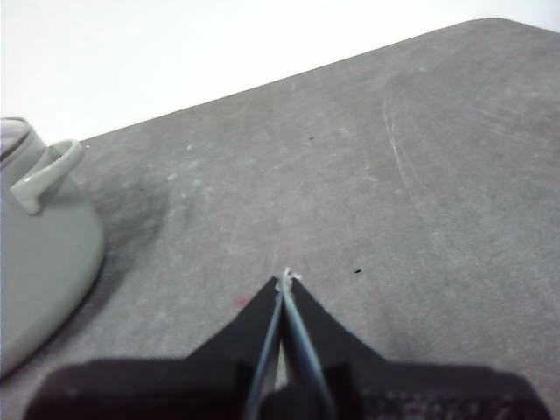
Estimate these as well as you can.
Query: State the lateral offset of the lid @ [14, 129] with respect to the gripper tips. Answer in millimetres.
Result: Roughly 219 millimeters left for the lid @ [14, 129].
Query: how far till the fingertips are even with the lid @ [14, 129]
Answer in millimetres.
Result: About 205 millimeters, forward only.
